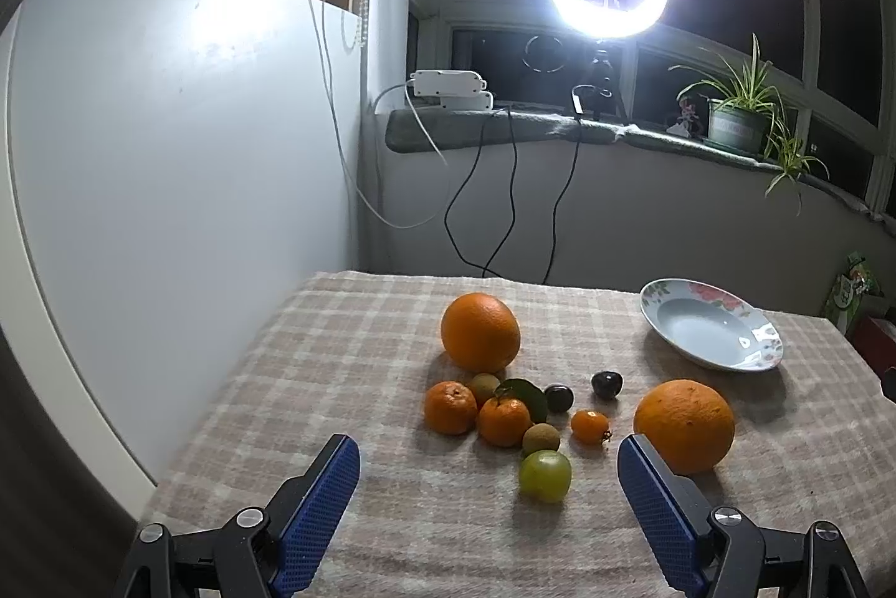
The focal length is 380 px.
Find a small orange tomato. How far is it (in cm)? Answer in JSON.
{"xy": [590, 424], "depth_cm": 26.4}
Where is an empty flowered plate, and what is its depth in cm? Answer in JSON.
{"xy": [714, 325], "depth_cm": 40.3}
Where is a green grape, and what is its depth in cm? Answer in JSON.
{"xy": [544, 474], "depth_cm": 21.7}
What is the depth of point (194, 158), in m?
0.231
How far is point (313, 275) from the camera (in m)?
0.464
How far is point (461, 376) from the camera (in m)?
0.328
